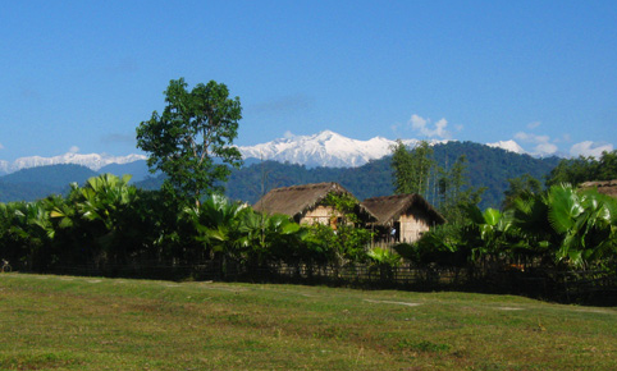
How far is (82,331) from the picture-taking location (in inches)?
594

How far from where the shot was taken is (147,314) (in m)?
19.3

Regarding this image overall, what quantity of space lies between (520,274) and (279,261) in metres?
10.8

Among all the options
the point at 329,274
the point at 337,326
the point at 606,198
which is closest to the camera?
the point at 337,326

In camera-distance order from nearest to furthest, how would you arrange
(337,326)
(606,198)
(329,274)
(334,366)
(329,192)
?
(334,366)
(337,326)
(606,198)
(329,274)
(329,192)

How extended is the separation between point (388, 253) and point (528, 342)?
16039 millimetres

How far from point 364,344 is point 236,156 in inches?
861

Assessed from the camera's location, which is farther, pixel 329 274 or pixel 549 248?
pixel 329 274

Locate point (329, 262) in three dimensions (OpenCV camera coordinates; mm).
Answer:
(873, 3219, 29514)

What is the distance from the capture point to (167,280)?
33.4m

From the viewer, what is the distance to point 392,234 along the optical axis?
41708 millimetres

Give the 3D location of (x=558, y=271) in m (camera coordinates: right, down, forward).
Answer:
(7.54, 2.61, 21.69)

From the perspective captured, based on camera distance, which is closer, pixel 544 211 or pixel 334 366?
pixel 334 366

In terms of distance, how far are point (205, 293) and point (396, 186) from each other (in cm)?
5309

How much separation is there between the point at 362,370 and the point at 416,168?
204 feet

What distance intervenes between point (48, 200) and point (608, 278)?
36.6m

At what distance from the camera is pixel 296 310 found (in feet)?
60.7

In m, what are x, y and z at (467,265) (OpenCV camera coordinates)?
(5.47, 2.75, 24.58)

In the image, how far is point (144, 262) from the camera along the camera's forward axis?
36.3m

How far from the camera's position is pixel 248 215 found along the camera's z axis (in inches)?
1174

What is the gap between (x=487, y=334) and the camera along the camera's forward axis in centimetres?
1326

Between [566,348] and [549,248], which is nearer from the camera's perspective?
[566,348]

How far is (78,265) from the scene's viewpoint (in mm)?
41963
